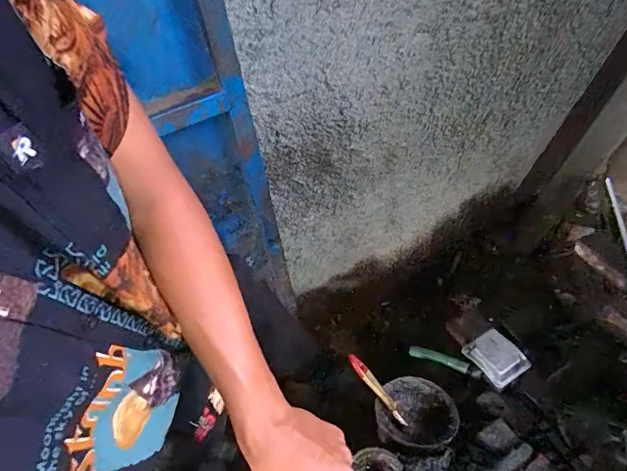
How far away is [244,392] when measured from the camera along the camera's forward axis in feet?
1.215

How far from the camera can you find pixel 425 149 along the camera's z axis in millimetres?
1111

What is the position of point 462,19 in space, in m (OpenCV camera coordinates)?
(0.306, -0.443, 0.866)

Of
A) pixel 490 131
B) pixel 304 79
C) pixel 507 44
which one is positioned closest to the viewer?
pixel 304 79

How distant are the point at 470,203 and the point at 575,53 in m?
0.507

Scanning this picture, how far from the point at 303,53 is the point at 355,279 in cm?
82.8

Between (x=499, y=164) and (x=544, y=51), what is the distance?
0.364 metres

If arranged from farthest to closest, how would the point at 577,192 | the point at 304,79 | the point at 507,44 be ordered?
1. the point at 577,192
2. the point at 507,44
3. the point at 304,79

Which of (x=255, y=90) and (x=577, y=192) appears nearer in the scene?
(x=255, y=90)

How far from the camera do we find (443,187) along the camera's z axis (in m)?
1.308

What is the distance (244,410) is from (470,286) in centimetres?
115.9

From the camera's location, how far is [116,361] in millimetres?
317

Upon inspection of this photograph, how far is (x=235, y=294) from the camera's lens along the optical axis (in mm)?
387

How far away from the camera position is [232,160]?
786mm

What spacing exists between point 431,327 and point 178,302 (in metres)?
1.098

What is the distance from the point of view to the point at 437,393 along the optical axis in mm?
697

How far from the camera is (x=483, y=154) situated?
1.254 m

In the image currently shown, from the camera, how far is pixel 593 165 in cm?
144.7

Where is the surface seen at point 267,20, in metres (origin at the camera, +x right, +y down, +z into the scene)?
(-0.075, -0.349, 0.686)

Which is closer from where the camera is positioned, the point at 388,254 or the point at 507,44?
the point at 507,44

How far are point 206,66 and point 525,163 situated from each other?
44.77 inches

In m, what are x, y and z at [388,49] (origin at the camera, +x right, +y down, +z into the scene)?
(0.147, -0.366, 0.833)
